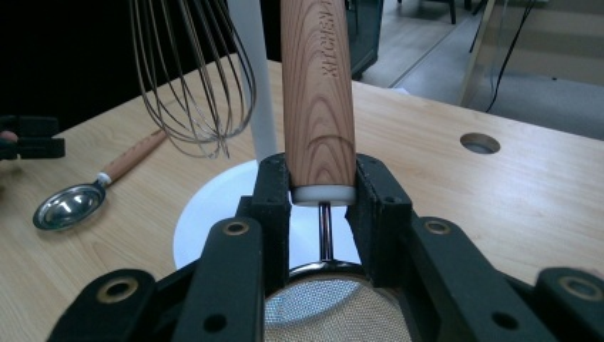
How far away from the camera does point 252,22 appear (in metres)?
0.19

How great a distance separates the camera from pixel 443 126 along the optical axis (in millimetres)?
452

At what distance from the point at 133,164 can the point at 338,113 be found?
39.0 centimetres

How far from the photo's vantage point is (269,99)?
0.23 metres

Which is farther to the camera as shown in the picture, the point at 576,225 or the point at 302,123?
the point at 576,225

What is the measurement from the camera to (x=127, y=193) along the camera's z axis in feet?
1.23

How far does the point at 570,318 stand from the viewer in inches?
2.04

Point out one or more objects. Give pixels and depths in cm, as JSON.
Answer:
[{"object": "wooden-handled strainer", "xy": [318, 91], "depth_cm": 9.8}]

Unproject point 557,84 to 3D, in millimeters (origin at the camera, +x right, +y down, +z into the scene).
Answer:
(1589, -533, 1902)

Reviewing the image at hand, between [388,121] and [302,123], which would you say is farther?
[388,121]

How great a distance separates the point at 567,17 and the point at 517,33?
0.15 metres

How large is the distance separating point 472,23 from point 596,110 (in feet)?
5.04

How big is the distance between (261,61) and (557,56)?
1502mm

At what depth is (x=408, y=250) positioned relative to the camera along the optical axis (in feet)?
0.24

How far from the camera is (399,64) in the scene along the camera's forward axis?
222.9 cm

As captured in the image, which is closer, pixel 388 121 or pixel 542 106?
pixel 388 121

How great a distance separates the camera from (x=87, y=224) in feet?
1.12

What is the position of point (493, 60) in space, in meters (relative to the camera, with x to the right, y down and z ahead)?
(0.847, -0.485, 1.351)
